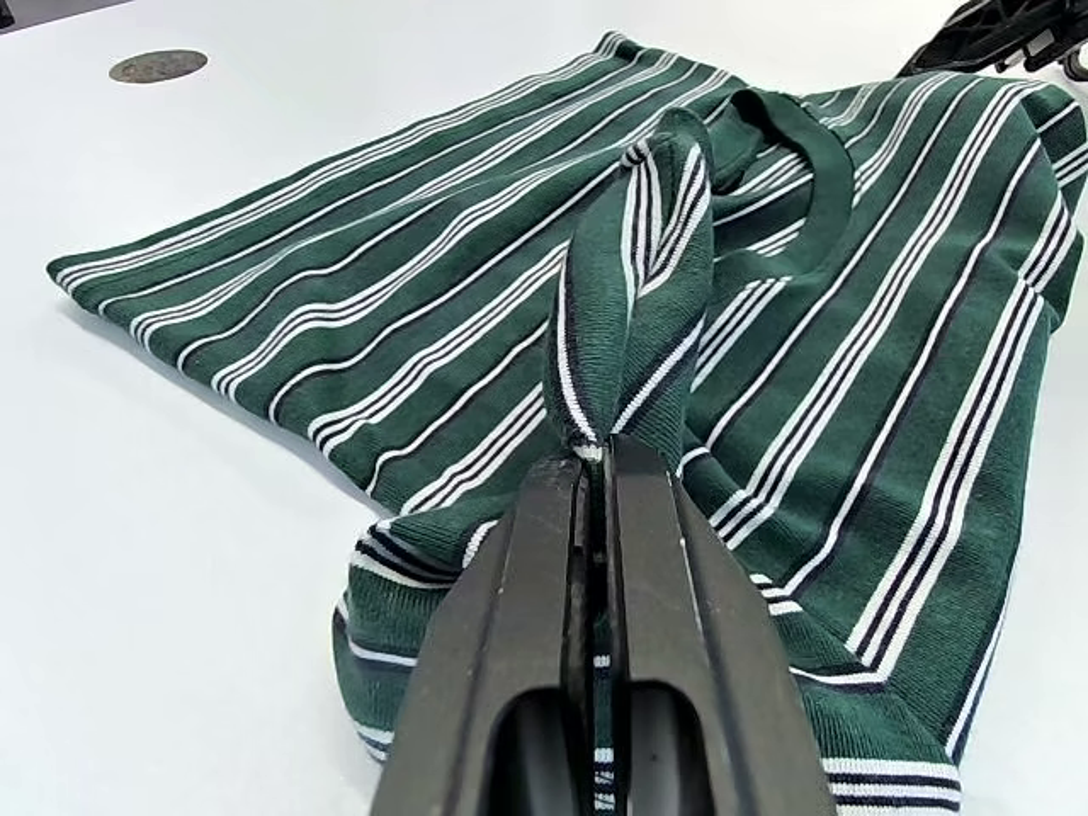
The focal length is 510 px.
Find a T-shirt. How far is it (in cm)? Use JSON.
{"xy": [806, 293], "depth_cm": 19.4}
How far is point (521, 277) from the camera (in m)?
0.200
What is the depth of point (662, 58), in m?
0.337
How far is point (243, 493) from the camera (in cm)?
15.1
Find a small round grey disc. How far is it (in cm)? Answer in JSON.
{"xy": [157, 67], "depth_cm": 32.9}
